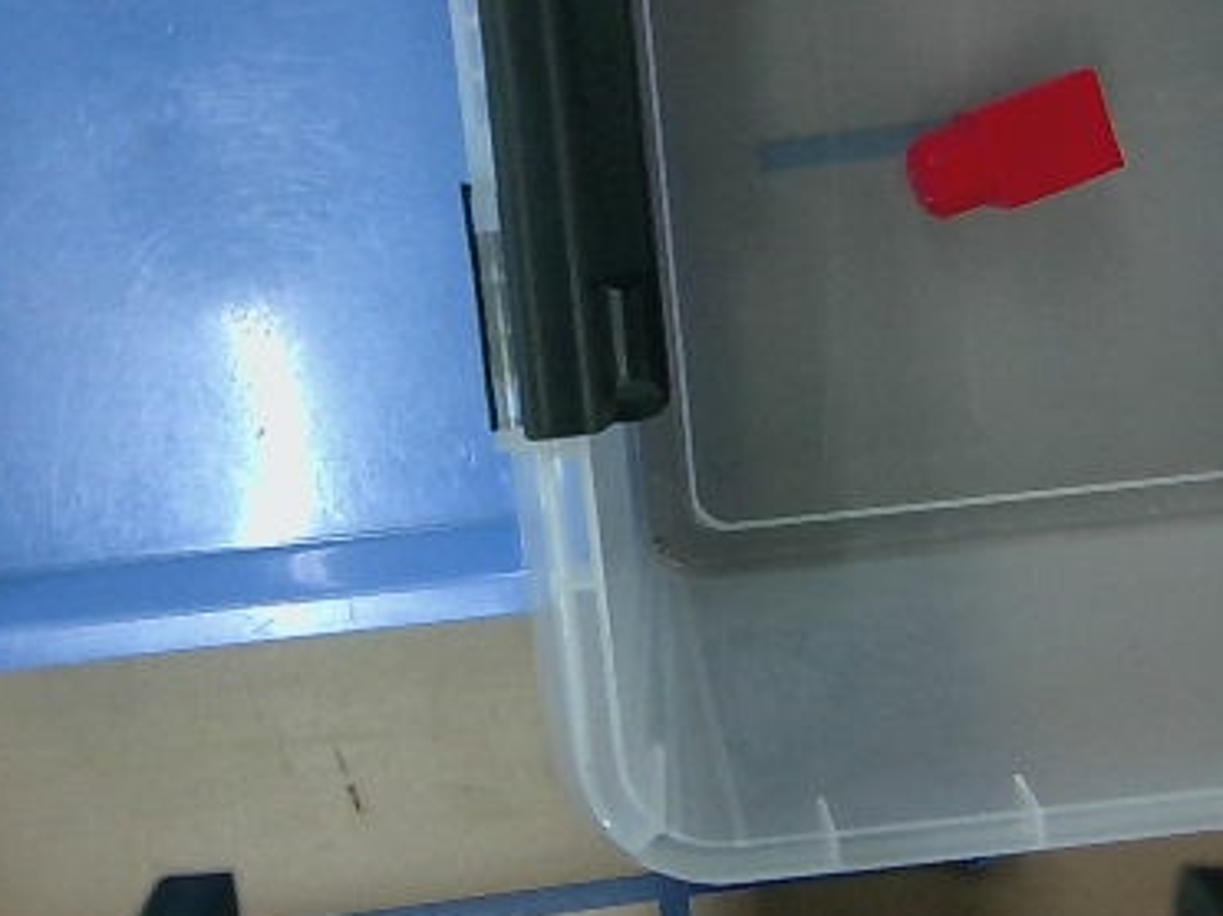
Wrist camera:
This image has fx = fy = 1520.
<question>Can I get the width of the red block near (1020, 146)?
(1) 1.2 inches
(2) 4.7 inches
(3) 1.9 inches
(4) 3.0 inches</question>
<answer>1</answer>
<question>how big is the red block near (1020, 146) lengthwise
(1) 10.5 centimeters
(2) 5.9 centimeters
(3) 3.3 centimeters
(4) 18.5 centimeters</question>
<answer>2</answer>
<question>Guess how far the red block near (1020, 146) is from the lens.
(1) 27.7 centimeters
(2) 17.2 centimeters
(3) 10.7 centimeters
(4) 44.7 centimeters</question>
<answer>4</answer>
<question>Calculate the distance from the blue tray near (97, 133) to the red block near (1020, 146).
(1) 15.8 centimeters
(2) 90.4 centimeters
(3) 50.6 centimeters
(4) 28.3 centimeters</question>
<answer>4</answer>
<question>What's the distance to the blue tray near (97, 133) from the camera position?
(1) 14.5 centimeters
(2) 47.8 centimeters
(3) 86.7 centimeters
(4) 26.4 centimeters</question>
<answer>2</answer>
